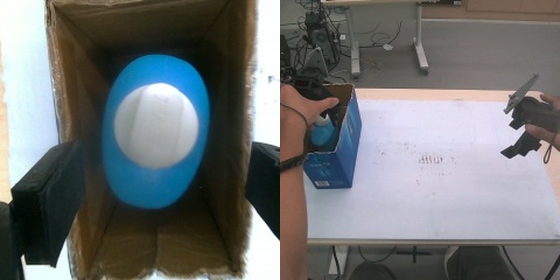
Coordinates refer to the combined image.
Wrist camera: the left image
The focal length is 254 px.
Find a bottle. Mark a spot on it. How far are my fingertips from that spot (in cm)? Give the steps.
Where the fingertips would meet: pixel (161, 157), depth ~ 11.4 cm
Bottle: pixel (132, 175), depth ~ 12.6 cm
Forward = object depth - fingertip depth = 12.6 - 11.4 = 1.2 cm
Right of the fingertips ~ -1.3 cm
Down from the fingertips ~ 1.0 cm
Total distance = sqrt(forward**2 + right**2 + down**2) = sqrt(1.2**2 + (-1.3)**2 + 1.0**2) = 2.0 cm
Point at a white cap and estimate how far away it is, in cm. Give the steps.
Pixel: (156, 125)
Edge pixels: (126, 97), (185, 155)
Size in the image = sqrt((185 - 126)**2 + (155 - 97)**2) = 83 px
True size ~ 3.2 cm
Distance = focal length * true size / size in the image = 254 * 3.2 / 83 = 9.8 cm
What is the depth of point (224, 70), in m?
0.15
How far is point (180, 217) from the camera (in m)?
0.19
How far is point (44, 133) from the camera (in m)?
0.31
